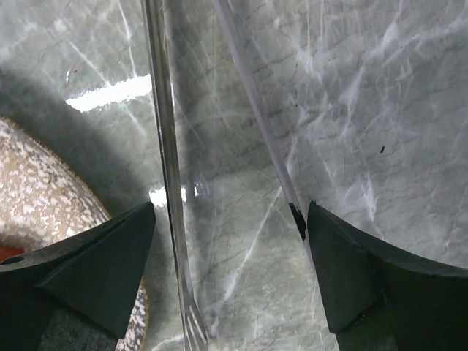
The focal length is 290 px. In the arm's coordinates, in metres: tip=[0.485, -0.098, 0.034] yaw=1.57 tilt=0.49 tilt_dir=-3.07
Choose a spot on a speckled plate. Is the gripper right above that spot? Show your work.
Speckled plate: pixel (49, 206)
Going straight down, the gripper lands at: (232, 192)
Gap right in the picture ≈ -0.105 m
Gap up in the picture ≈ -0.006 m
Picture right, in the arm's axes = (cos(yaw), sin(yaw)) = (cos(1.57), sin(1.57)) = (0.001, 1.000)
Picture up, in the arm's axes = (-sin(yaw), cos(yaw)) = (-1.000, 0.001)
Move = gap right × picture right + gap up × picture up = -0.105 × (0.001, 1.000) + (-0.006) × (-1.000, 0.001) = (0.006, -0.105) m
New position = tip + move = (0.485, -0.098) + (0.006, -0.105) = (0.491, -0.203) m
Length of the move = √(0.006² + (-0.105)²) = 0.105 m
Lined up (within 0.02 m)? 0.105 ≥ 0.02, so no
